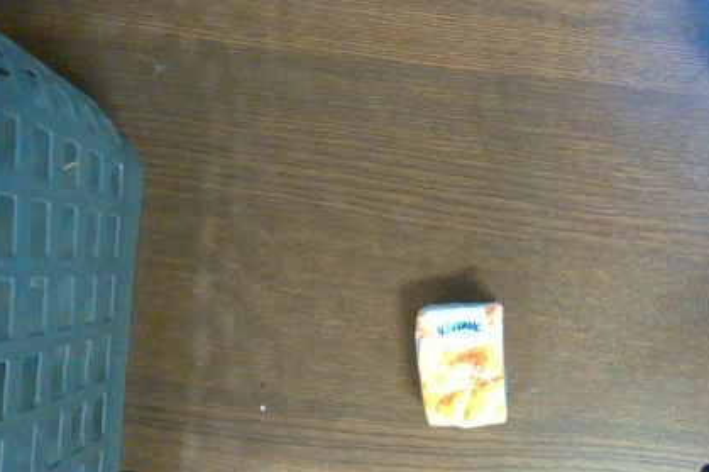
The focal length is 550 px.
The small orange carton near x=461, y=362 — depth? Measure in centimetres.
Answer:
Its depth is about 34.7 cm.
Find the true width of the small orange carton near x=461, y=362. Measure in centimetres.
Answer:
5.4 cm wide.
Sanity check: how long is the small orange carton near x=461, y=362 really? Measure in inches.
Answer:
It measures roughly 3.1 in.
